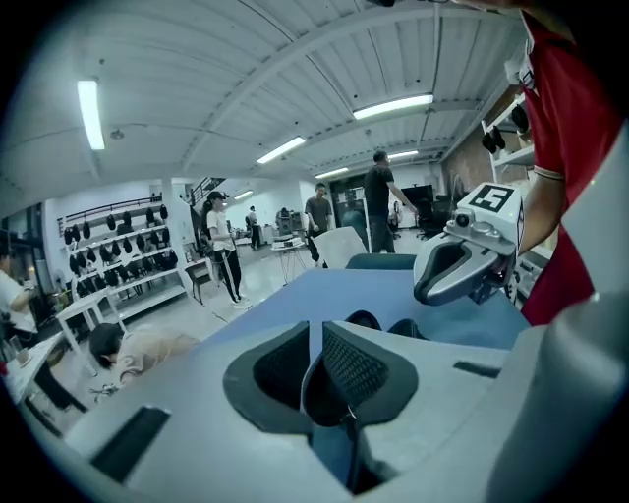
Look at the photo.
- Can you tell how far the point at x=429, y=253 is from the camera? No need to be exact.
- 16 cm
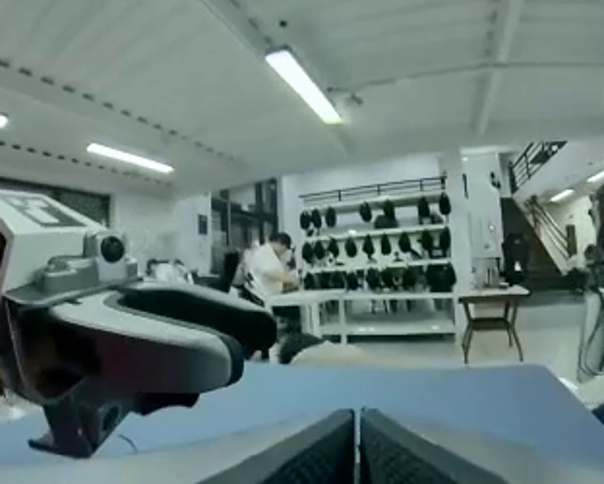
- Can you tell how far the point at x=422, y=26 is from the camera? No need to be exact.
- 204 cm
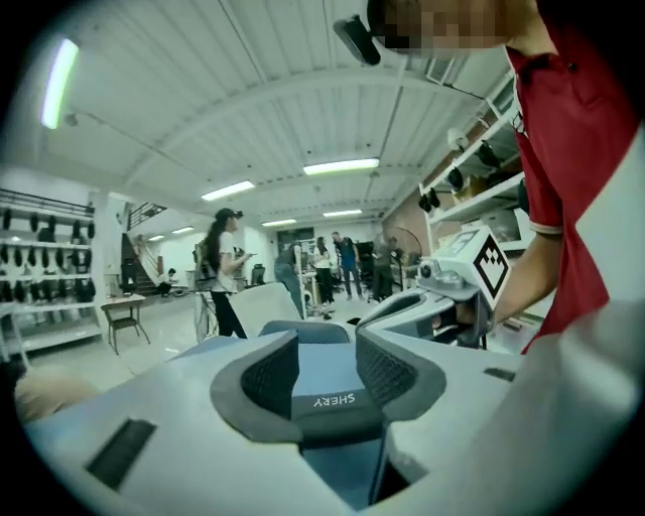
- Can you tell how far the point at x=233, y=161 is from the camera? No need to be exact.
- 229 cm
